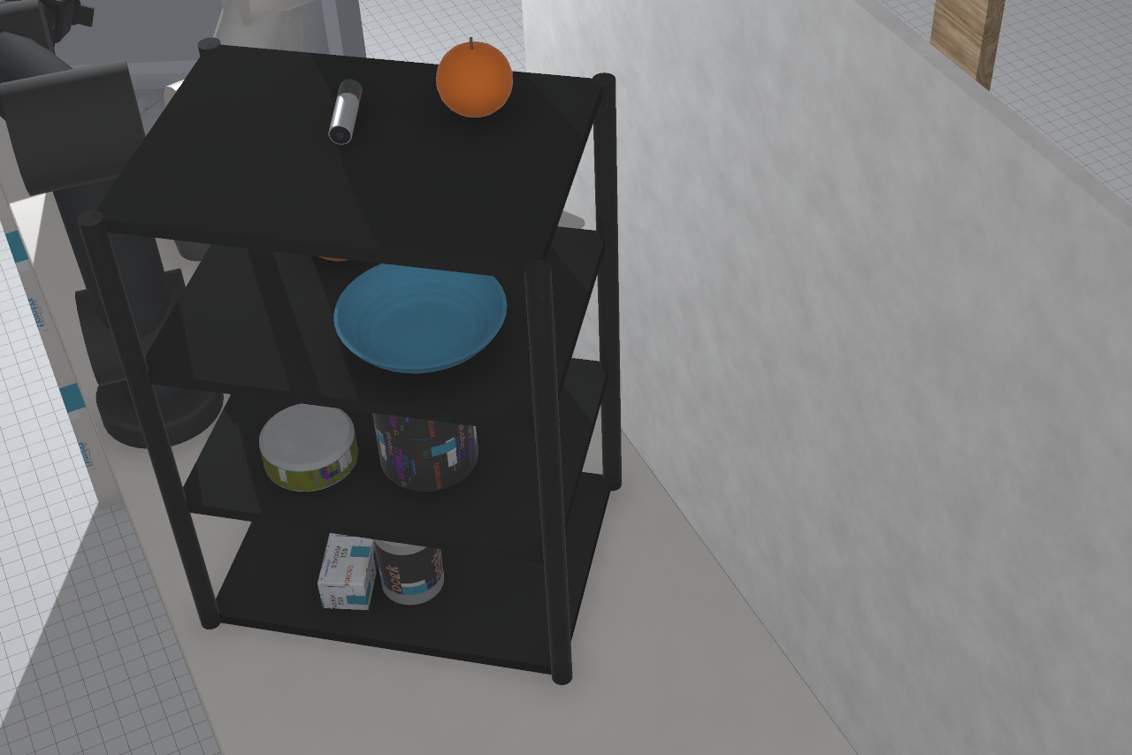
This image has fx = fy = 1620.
Prompt: Range to the can at column 308, row 447?
Response: 4.7 feet.

Prompt: what's the real distance the bowl at column 418, row 316 to the can at column 308, row 447
Response: They're about 0.6 feet apart.

Prompt: Of the bowl at column 418, row 316 and the point at column 235, row 581, which has the smaller depth?
Response: The bowl at column 418, row 316 is nearer the lens.

Prompt: nearer the camera? the battery at column 345, row 111 or the point at column 597, row 539
Response: The battery at column 345, row 111, by the look of it.

Prompt: Could you estimate how far the point at column 324, row 584 is from the camera?
Response: Looks like 5.0 feet.

Prompt: I'd like the distance from the camera to the point at column 256, row 595.
Response: Approximately 5.1 feet.

Prompt: Order the point at column 153, row 476 and the point at column 530, row 476 by distance to the camera: which is closest?
Response: Going with the point at column 530, row 476.

Prompt: Estimate the distance from the camera to the point at column 703, row 644.
Response: Around 5.0 feet.

